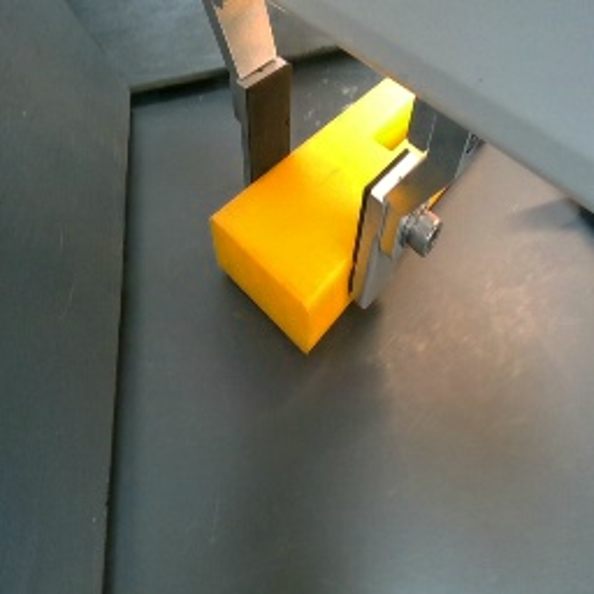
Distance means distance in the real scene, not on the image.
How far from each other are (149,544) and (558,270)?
0.566 feet

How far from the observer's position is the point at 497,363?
13.0cm

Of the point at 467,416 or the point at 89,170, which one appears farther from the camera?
the point at 89,170

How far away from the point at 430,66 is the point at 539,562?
10.2 centimetres

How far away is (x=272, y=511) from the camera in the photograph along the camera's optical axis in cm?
10.7

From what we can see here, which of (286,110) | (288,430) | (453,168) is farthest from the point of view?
(286,110)

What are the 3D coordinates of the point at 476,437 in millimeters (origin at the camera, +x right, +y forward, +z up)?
(61, 117, -34)

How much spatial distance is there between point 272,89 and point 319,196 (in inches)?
1.36

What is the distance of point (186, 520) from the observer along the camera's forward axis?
0.11m

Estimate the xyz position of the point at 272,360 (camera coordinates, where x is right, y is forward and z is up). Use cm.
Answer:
(-0.6, 13.4, -1.7)

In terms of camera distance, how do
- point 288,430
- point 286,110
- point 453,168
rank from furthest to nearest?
point 286,110, point 288,430, point 453,168

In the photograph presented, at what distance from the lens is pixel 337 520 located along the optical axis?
0.11m

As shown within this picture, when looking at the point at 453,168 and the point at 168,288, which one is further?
the point at 168,288

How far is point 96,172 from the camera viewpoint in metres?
0.16

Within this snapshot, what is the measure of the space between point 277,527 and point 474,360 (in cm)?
8.2

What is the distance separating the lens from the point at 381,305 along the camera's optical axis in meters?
0.14

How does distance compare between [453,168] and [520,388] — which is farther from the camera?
[520,388]

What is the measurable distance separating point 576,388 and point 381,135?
0.364 ft

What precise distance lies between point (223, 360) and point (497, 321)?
0.345 ft

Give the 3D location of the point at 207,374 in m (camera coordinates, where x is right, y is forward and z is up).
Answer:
(-0.030, 0.132, -0.020)

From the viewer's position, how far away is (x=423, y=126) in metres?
0.10

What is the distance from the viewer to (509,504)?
0.349ft

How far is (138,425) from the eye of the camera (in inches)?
4.81
